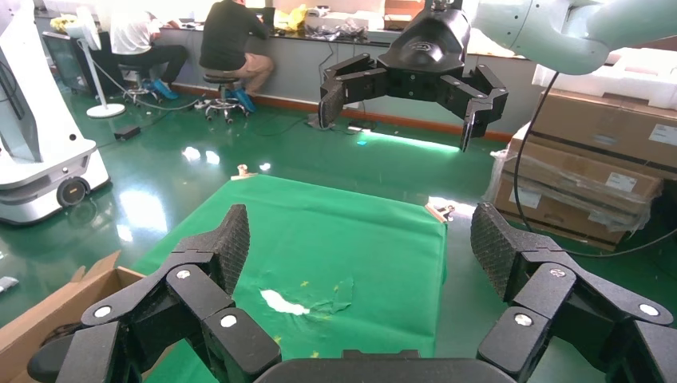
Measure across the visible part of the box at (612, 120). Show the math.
Actual size: about 29.2 cm
Edges: (602, 161), (618, 98)
Size in pixels = sqrt((618 - 602)^2 + (161 - 98)^2) = 65 px
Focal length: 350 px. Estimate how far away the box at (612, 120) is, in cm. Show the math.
Depth = focal length * actual size / size in pixels = 350 * 29.2 / 65 = 157.2 cm
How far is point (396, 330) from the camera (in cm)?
58.3
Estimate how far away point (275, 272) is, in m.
0.68
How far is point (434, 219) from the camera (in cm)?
84.0
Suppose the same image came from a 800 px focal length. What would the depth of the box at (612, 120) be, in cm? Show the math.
Depth = focal length * actual size / size in pixels = 800 * 29.2 / 65 = 359.4 cm
